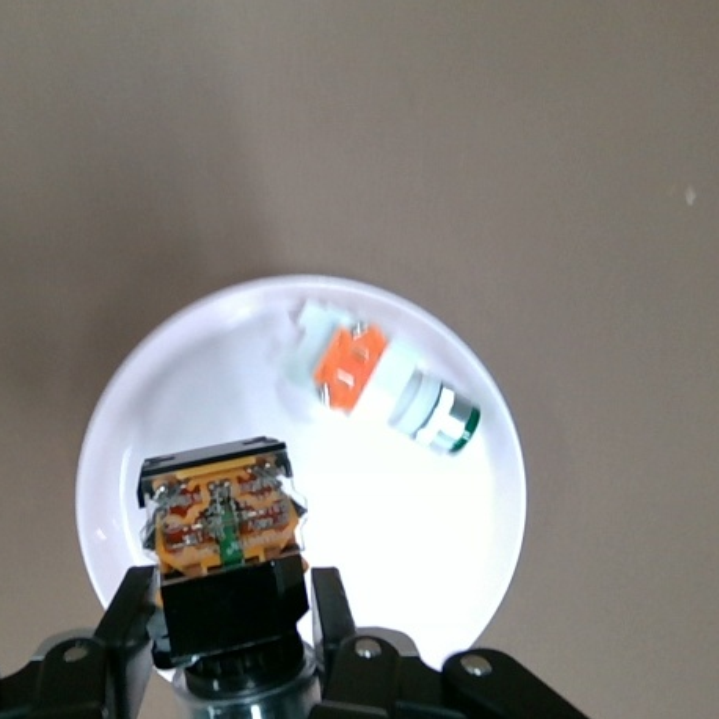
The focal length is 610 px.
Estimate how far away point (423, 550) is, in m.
0.262
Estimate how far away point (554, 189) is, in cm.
26.4
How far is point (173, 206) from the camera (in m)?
0.260
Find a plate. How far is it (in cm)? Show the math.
Pixel: (418, 523)
Edges: (92, 417), (524, 497)
Apparent size = sqrt((524 - 92)^2 + (497 - 417)^2) = 439 px
Physical size: about 18.3 cm
Distance from the camera = focal length * physical size / apparent size = 610 * 18.3 / 439 = 25.4 cm
